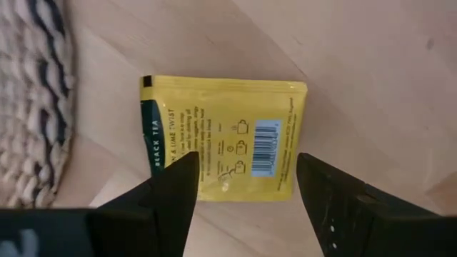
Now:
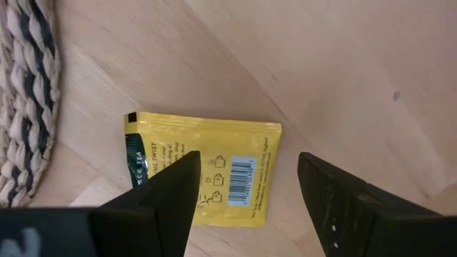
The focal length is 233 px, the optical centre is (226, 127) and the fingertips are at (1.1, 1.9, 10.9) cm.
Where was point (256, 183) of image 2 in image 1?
[282, 150]
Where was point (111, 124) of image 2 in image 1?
[127, 105]
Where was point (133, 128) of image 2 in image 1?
[149, 93]
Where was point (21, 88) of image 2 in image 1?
[35, 77]
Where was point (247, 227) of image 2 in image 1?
[272, 202]
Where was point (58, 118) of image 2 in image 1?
[75, 106]
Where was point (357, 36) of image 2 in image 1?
out of view
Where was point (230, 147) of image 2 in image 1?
[253, 109]
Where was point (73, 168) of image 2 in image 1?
[93, 158]
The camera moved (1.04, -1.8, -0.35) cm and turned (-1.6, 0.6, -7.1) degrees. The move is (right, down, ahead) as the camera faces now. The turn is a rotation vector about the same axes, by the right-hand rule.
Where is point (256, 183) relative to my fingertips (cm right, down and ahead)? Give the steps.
Match in image 1: (282, 150)
Lens distortion: small
Corrected for the turn = (282, 150) rotated by (1.6, -0.6, 7.1) degrees = (276, 150)
Shift in y = 150 - 183 = -33 px
Pixels from centre = 150 - 127 = 23 px
Depth = (focal length * move down - pixels from centre * move ahead) / shift = (233 * (-1.8) - 23 * (-0.35)) / (-33) = (-419.4 - (-8.05)) / (-33) = -411.35 / (-33) = 12.5 cm
Right of the camera = (x - centre x) * depth / focal length = (256 - 226) * 12.5 / 233 = 1.6 cm
Down from the camera = (y - centre y) * depth / focal length = (183 - 127) * 12.5 / 233 = 3.0 cm
Offset = (right, down, depth) - fingertips = (1.6, 3.0, 12.5) - (1.1, 1.9, 10.9) = (0.5, 1.1, 1.6) cm
Is that point where the fingertips would close? maybe
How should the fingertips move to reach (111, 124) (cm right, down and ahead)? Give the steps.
Match in image 1: (127, 105)
Lens distortion: small
Corrected for the turn = (127, 105) rotated by (1.6, -0.6, 7.1) degrees = (128, 86)
Shift in y = 86 - 124 = -38 px
Pixels from centre = 86 - 127 = -41 px
Depth = (focal length * move down - pixels from centre * move ahead) / shift = (233 * (-1.8) - (-41) * (-0.35)) / (-38) = (-419.4 - 14.35) / (-38) = -433.75 / (-38) = 11.4 cm
Right of the camera = (x - centre x) * depth / focal length = (111 - 226) * 11.4 / 233 = -5.6 cm
Down from the camera = (y - centre y) * depth / focal length = (124 - 127) * 11.4 / 233 = -0.1 cm
Offset = (right, down, depth) - fingertips = (-5.6, -0.1, 11.4) - (1.1, 1.9, 10.9) = (-6.7, -2.0, 0.5) cm
Is that point where the fingertips would close? no
